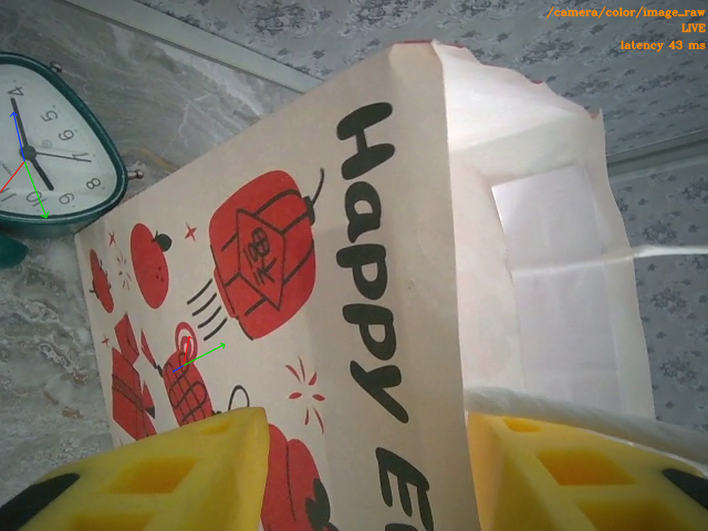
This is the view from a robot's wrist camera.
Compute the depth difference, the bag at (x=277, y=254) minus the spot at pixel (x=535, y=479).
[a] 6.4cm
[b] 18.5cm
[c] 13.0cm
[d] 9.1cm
[a]
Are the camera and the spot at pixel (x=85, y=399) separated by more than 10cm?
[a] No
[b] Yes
[b]
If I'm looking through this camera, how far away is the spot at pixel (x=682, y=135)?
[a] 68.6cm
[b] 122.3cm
[a]
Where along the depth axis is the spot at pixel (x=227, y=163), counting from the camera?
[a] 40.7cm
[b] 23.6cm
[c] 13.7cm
[c]
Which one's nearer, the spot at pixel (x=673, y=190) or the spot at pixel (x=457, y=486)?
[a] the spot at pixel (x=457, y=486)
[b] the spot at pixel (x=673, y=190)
[a]
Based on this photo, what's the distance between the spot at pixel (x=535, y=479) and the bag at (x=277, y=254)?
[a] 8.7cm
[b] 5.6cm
[a]
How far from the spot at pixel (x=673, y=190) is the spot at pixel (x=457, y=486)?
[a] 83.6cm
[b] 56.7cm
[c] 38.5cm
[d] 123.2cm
[a]
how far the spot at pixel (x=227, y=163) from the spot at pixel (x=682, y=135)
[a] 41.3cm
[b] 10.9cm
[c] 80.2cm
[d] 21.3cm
[c]
